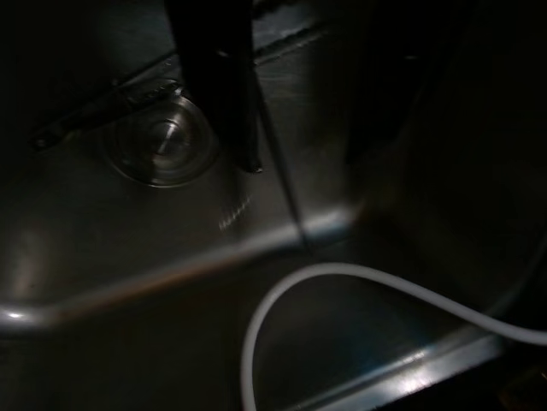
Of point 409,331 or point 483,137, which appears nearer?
point 483,137

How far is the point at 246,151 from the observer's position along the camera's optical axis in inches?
3.65

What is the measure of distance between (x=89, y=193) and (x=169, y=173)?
0.076m

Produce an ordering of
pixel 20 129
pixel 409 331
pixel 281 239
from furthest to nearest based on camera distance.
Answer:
pixel 281 239
pixel 409 331
pixel 20 129

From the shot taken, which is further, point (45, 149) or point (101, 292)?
point (101, 292)

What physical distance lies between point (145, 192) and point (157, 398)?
18.9 centimetres

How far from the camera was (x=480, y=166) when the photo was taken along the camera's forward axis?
0.918 ft

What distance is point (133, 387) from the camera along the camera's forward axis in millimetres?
305

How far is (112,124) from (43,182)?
0.271ft

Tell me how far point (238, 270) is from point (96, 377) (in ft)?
0.553

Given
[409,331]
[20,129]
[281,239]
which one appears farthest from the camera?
[281,239]

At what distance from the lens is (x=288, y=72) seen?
303 mm

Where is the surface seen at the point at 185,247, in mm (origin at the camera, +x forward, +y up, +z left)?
(374, -40, 98)

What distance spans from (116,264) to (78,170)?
109 millimetres

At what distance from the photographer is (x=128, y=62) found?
26.7 centimetres

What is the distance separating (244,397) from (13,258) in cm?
25.0

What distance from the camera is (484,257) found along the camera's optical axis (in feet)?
0.963

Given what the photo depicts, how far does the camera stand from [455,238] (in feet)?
1.029

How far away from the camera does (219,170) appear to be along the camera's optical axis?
0.341m

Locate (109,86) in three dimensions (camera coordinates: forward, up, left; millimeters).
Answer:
(273, 101, 133)

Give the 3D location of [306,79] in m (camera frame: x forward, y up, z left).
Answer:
(0.310, 0.120, -0.030)

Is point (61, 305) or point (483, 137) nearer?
point (483, 137)

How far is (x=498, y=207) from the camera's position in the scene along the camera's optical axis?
273 millimetres
